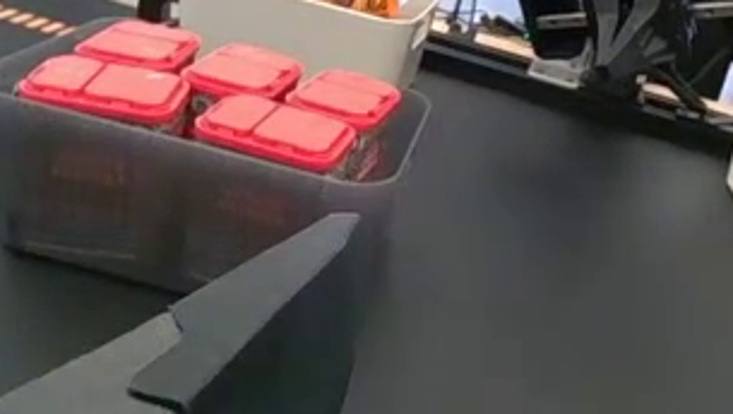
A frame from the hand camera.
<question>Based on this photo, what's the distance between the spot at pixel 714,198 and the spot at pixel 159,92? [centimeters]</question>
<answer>42.5</answer>
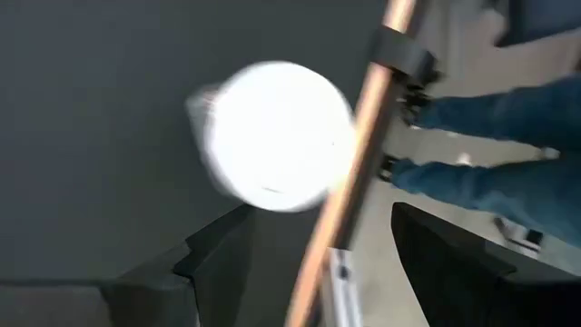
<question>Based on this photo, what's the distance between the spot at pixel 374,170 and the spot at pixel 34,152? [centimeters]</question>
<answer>21.3</answer>
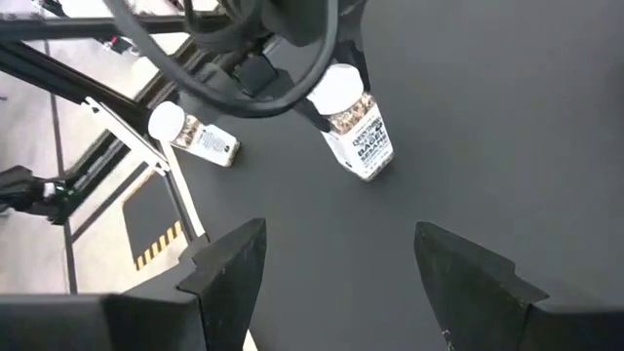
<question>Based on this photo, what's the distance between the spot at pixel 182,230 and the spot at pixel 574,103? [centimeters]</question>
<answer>46.5</answer>
